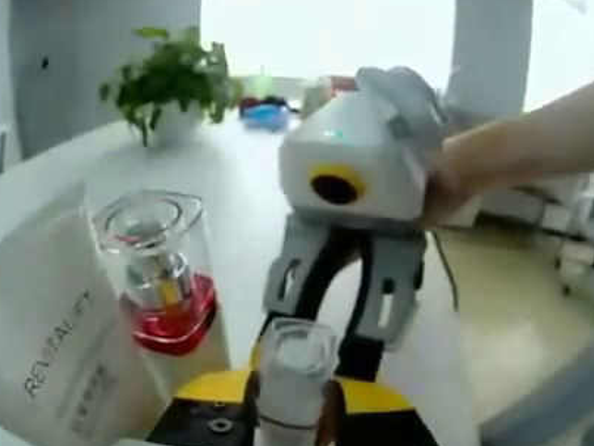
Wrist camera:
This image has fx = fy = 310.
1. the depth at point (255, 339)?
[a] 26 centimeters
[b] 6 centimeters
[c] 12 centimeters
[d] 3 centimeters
[a] 26 centimeters
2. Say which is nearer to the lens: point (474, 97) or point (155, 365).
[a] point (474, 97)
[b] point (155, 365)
[b] point (155, 365)
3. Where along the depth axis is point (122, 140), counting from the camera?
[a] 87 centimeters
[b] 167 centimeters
[a] 87 centimeters
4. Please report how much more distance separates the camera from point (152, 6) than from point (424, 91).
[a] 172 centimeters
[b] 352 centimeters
[a] 172 centimeters
